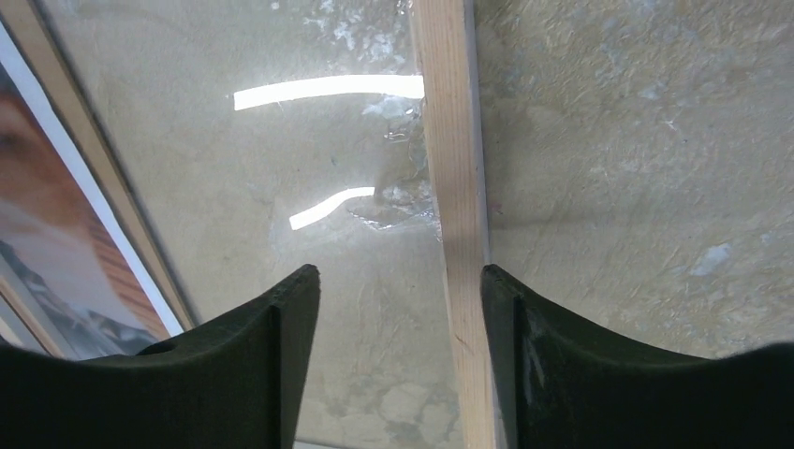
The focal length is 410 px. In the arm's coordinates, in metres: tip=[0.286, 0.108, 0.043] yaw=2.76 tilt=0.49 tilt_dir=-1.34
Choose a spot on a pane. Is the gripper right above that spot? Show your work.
Pane: pixel (638, 105)
Going straight down, the gripper lands at: (423, 230)
Offset right in the image ≈ 0.072 m
Offset up in the image ≈ 0.058 m
Image right, in the arm's axes = (cos(yaw), sin(yaw)) = (cos(2.76), sin(2.76)) = (-0.928, 0.372)
Image up, in the arm's axes = (-sin(yaw), cos(yaw)) = (-0.372, -0.928)
Move = offset right × image right + offset up × image up = 0.072 × (-0.928, 0.372) + 0.058 × (-0.372, -0.928) = (-0.088, -0.027) m
Target = tip + move = (0.286, 0.108) + (-0.088, -0.027) = (0.198, 0.081) m
Length of the move = √((-0.088)² + (-0.027)²) = 0.092 m
Lined up (within 0.02 m)? 0.092 ≥ 0.02, so no
